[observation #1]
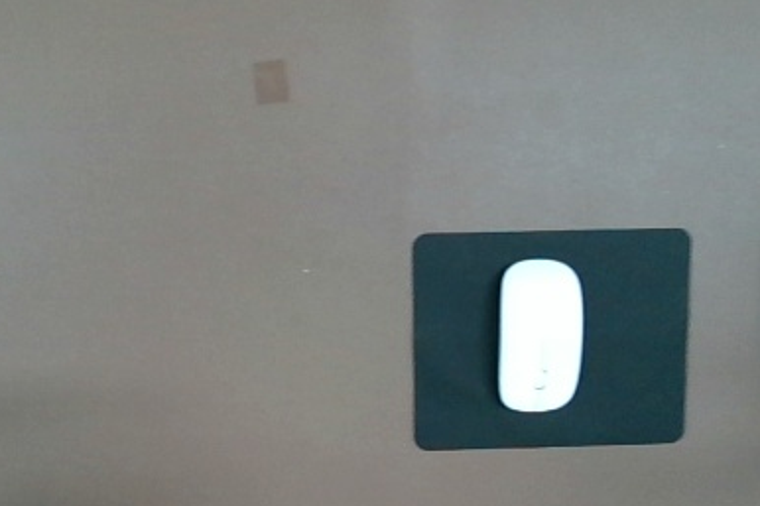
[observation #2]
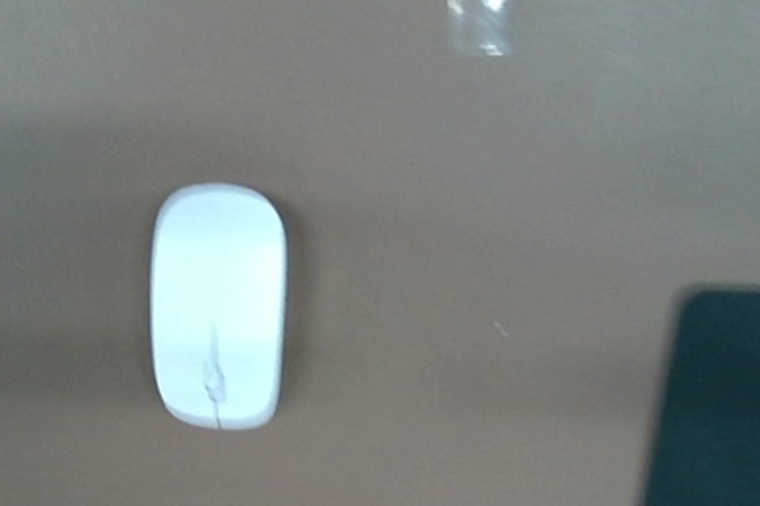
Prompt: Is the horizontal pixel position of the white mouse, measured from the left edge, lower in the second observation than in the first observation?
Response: yes

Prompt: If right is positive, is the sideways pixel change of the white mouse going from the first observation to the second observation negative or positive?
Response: negative

